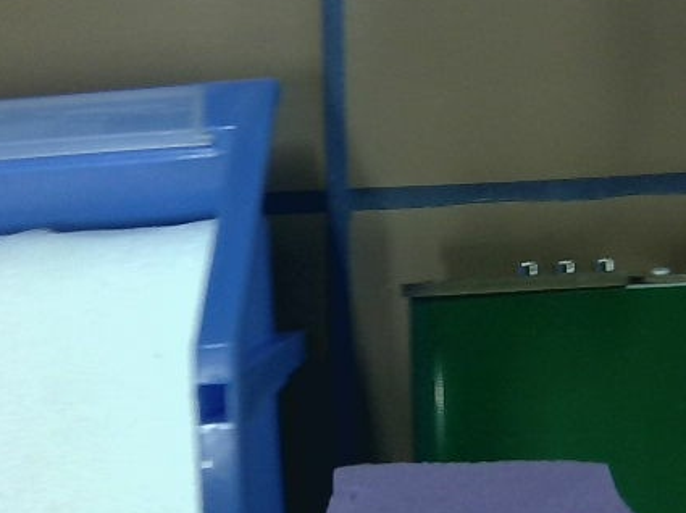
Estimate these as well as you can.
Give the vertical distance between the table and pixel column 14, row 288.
3.2 cm

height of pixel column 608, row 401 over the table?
7.1 cm

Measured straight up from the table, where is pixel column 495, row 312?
7.1 cm

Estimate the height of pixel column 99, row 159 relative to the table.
6.7 cm

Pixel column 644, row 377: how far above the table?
7.0 cm

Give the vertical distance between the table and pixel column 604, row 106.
0.0 cm

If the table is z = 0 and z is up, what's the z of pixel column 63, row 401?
3.2 cm

